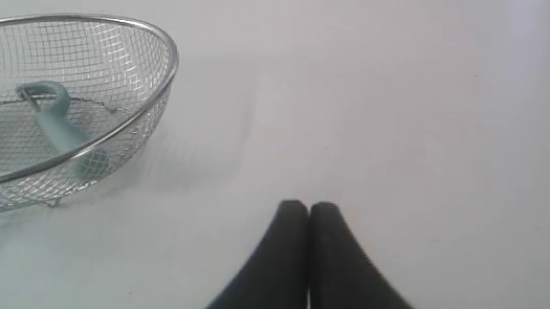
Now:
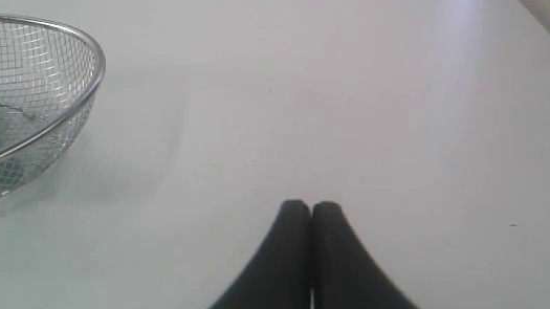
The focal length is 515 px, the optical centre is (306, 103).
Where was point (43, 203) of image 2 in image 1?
[128, 191]
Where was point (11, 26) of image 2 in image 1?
[89, 25]
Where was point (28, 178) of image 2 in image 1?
[114, 168]
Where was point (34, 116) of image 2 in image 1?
[115, 109]
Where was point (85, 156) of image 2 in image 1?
[164, 146]
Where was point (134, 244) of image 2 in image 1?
[214, 229]
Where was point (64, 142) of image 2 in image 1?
[144, 133]
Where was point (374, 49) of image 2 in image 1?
[443, 28]
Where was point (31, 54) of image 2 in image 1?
[110, 51]
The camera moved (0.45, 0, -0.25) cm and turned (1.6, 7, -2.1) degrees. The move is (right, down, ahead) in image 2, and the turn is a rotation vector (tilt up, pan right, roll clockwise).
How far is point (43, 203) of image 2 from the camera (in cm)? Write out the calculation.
Match in image 1: (128, 191)
Lens distortion: small
Without the rotation = (128, 191) rotated by (-1.6, -7, 2.1) degrees = (49, 203)
Disparity in x = 49 - 43 = 6 px, too small to triangulate
Estimated depth ~ 35.0 cm
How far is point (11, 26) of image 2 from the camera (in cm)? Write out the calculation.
Match in image 1: (89, 25)
Lens distortion: small
Without the rotation = (89, 25) rotated by (-1.6, -7, 2.1) degrees = (15, 26)
Disparity in x = 15 - 11 = 4 px, too small to triangulate
Estimated depth ~ 43.6 cm
